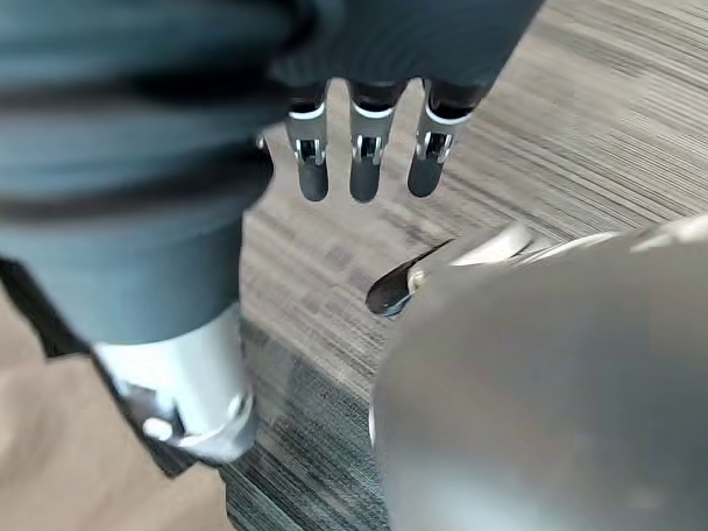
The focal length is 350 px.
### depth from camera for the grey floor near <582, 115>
Approximately 564 millimeters

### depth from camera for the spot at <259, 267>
Approximately 643 millimeters

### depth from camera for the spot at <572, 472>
Approximately 108 millimeters

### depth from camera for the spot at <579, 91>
Approximately 570 millimeters

